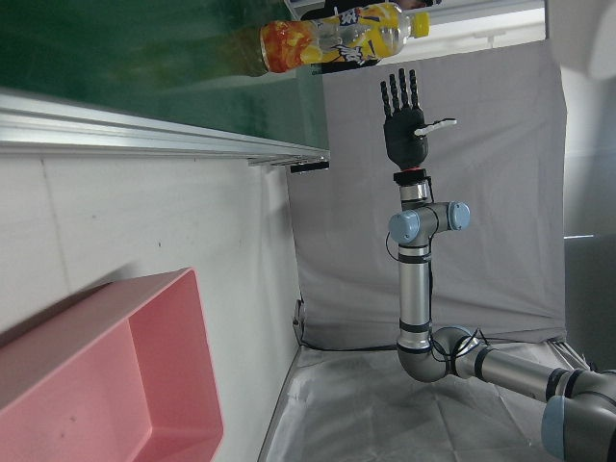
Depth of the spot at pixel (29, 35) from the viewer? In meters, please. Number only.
0.18
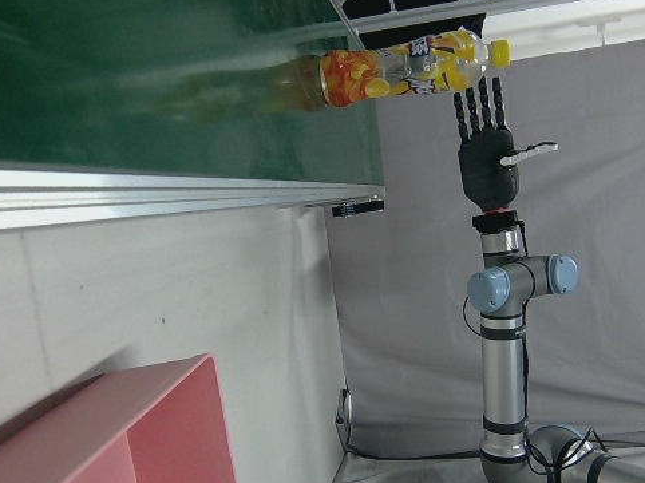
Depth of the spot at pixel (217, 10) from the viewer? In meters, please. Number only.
0.40
